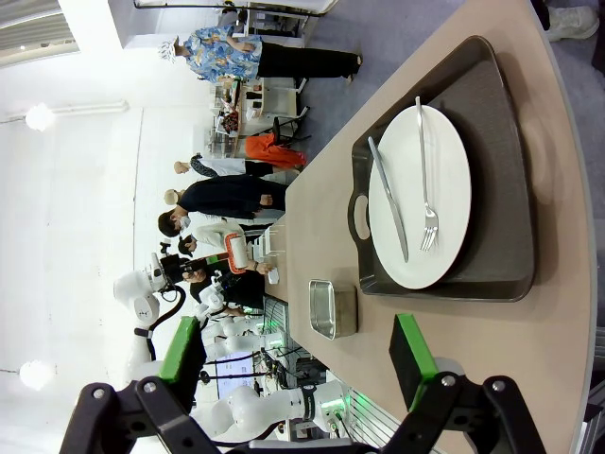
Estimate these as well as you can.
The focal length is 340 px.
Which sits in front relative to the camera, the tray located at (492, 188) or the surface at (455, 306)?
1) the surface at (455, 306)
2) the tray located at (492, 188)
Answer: 2
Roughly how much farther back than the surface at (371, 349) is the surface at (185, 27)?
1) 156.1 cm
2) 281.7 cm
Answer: 2
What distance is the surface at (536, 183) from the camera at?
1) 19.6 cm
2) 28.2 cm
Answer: 2
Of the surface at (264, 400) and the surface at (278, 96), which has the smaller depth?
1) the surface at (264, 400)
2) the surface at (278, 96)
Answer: 1
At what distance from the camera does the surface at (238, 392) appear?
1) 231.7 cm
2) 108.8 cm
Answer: 2
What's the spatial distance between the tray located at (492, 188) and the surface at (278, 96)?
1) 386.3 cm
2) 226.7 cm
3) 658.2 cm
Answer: 1
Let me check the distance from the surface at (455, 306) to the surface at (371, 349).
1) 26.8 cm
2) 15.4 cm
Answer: 1
